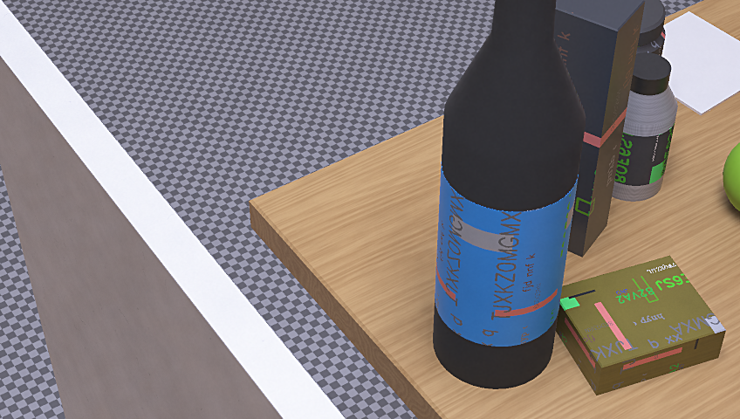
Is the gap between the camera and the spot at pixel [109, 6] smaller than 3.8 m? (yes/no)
Yes

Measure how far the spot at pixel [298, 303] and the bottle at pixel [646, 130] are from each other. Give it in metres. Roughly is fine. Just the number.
1.3

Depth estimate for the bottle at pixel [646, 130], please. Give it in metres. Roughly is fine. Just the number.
0.9

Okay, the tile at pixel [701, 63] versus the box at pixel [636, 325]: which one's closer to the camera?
box

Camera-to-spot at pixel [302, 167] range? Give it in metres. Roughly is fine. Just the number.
2.4

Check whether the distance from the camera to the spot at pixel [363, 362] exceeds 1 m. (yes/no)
Yes

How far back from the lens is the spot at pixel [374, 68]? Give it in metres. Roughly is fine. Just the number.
2.6

